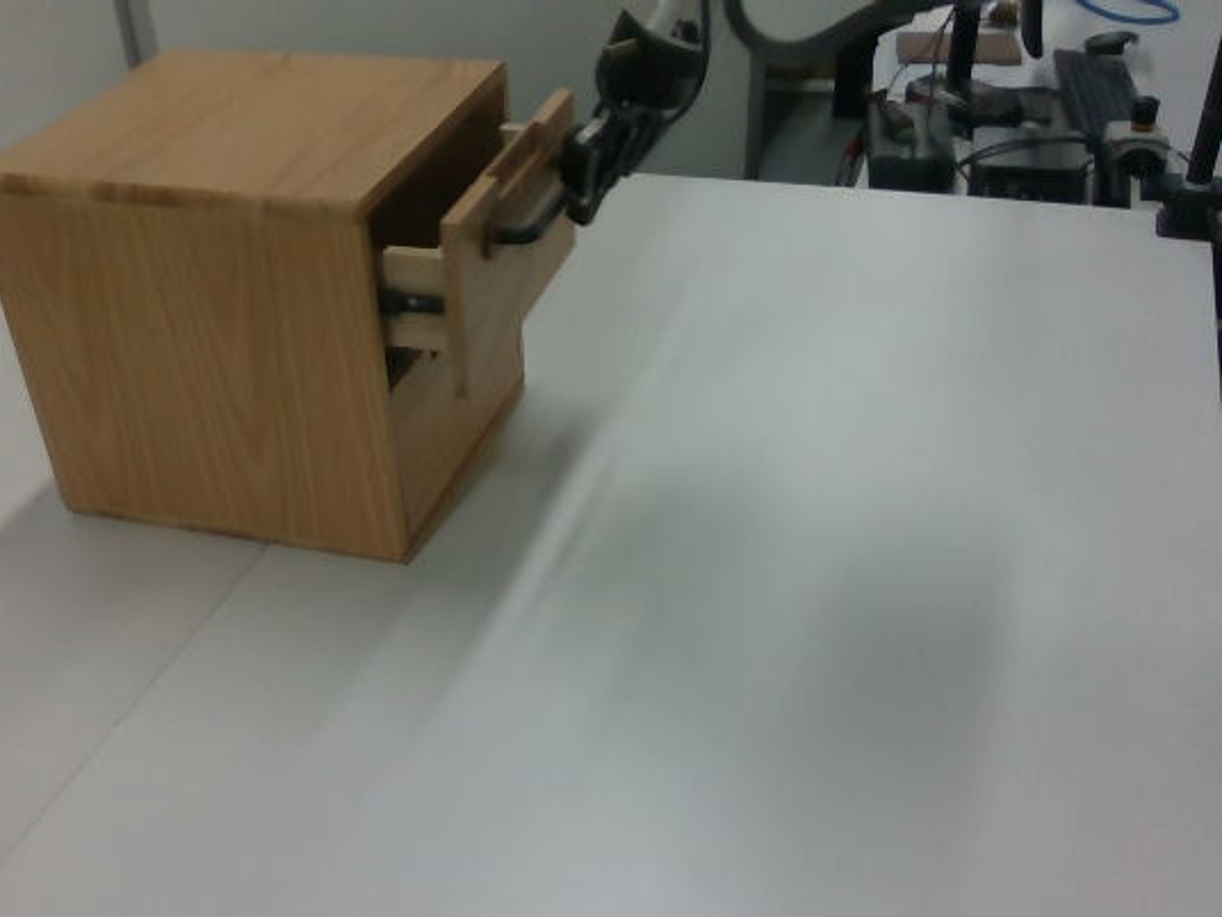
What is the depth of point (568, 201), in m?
1.159
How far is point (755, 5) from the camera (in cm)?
89.7
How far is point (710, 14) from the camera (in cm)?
101.1
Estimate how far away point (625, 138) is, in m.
1.100
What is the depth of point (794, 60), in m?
0.920
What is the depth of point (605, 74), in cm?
107.2
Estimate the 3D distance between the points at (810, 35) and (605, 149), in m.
0.242
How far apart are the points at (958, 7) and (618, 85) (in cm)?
27.7
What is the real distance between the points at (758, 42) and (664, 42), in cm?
13.7
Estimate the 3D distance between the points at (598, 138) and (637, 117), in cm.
3.5
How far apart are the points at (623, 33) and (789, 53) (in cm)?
18.0
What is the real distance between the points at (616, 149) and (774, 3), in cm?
23.7
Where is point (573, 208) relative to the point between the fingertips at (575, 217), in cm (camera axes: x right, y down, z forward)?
-0.3, -0.3, -2.0
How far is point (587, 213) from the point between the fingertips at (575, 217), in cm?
2.1
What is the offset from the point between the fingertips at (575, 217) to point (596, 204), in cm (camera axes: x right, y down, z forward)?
1.7, -0.9, -1.1
